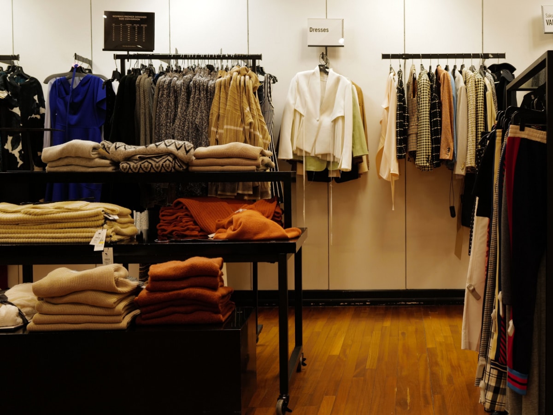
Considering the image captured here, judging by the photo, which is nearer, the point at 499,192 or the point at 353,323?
the point at 499,192

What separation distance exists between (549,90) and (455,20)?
275 centimetres

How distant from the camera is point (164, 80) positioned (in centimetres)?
372

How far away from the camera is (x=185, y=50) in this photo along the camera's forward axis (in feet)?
14.0

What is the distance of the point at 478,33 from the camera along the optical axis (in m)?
4.18

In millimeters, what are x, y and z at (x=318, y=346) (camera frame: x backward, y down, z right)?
(-3188, 834, 251)

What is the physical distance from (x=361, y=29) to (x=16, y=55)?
109 inches

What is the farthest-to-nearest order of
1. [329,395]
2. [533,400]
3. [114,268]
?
1. [329,395]
2. [114,268]
3. [533,400]

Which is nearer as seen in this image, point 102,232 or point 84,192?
point 102,232

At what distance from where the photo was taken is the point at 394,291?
4306 millimetres

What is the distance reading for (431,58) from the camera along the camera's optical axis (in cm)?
416

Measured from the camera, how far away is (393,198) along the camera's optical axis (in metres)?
4.17

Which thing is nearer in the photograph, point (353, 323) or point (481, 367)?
point (481, 367)

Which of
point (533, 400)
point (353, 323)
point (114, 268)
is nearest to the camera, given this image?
point (533, 400)

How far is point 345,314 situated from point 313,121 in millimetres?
1477

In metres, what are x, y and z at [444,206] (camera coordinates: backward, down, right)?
(-4.24, -0.01, 1.34)

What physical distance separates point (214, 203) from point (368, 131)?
2.07 m

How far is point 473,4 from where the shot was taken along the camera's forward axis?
418cm

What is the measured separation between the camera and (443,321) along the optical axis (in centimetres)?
375

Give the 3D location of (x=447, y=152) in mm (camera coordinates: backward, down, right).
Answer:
(-3825, -394, 1232)

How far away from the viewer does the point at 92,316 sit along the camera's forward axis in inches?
78.2

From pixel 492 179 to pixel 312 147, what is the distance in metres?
2.12

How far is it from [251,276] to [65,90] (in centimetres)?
203
